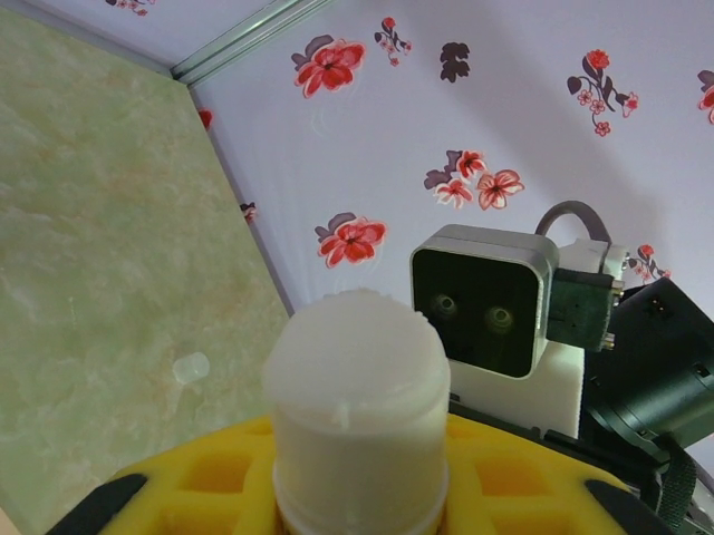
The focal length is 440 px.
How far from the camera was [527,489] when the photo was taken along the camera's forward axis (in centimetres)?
7.0

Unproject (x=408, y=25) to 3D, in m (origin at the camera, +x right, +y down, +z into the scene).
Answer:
(0.078, -0.363, 0.652)

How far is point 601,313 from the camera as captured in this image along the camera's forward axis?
0.126 m

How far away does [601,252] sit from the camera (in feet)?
0.479

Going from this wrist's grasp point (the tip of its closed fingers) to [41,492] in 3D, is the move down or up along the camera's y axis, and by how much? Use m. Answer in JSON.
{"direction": "down", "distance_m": 0.118}

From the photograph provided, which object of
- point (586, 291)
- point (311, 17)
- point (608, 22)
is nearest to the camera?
point (586, 291)

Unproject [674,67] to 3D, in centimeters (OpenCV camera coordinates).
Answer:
(43.2, -27.2, 59.1)

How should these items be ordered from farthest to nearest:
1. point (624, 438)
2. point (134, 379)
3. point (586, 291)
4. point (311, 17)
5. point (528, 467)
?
point (311, 17), point (134, 379), point (624, 438), point (586, 291), point (528, 467)

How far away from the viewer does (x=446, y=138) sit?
667 millimetres

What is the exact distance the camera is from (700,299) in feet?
2.053

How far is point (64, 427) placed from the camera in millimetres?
315

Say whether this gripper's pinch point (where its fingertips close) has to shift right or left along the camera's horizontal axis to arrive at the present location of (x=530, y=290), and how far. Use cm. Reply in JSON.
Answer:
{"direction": "right", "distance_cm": 4.9}

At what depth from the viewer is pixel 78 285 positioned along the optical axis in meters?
0.372

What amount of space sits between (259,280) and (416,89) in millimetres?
377

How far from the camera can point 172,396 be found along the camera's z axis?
1.379 feet

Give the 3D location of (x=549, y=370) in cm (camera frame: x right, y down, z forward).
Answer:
(6.5, 3.5, 14.6)

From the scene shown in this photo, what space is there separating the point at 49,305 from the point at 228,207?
351 millimetres

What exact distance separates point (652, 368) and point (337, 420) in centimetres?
18.6

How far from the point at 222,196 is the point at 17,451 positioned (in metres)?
0.446

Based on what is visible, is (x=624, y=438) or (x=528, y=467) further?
(x=624, y=438)

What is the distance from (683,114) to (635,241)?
0.182 m

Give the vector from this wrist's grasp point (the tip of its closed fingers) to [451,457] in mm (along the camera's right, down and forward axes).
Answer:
(14, 1, -25)

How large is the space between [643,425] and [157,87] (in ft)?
2.197

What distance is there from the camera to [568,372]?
144 mm

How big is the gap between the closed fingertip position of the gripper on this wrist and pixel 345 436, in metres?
0.051

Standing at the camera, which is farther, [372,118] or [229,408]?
[372,118]

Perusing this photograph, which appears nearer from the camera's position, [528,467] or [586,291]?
[528,467]
